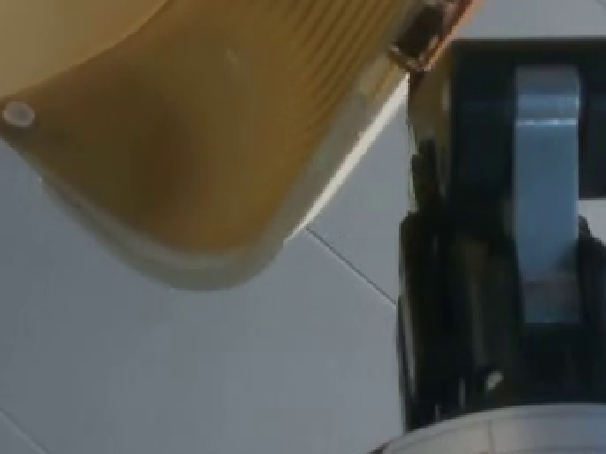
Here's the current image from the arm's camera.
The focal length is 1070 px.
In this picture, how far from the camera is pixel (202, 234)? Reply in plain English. Pixel (202, 234) sits about 39 centimeters away.
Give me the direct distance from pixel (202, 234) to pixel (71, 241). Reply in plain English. Somewhere around 92 centimeters.
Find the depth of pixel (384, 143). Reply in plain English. I'd say 122 centimeters.
